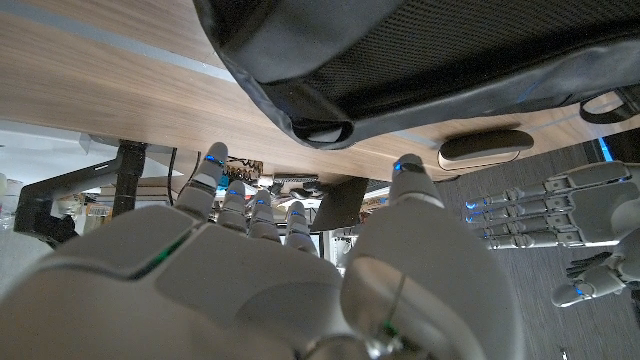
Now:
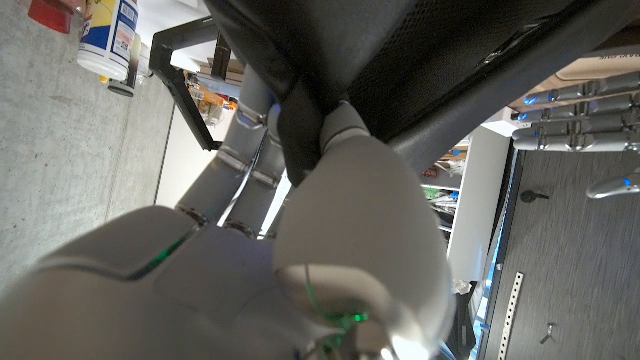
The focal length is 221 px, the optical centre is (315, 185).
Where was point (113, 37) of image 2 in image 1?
out of view
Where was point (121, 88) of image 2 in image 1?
out of view
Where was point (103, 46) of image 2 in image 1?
out of view
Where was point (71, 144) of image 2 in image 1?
out of view
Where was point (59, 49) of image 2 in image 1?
out of view
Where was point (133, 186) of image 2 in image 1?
out of view
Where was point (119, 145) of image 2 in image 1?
out of view
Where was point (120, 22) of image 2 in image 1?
out of view
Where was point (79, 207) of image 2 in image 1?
out of view
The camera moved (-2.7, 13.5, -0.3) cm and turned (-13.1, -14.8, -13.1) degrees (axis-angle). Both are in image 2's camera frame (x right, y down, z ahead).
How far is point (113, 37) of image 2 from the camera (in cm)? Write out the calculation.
In image 1: out of view, so can't triangulate
Depth: about 62.8 cm
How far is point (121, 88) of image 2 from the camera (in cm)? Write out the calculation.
In image 1: out of view, so can't triangulate
Depth: about 82.4 cm
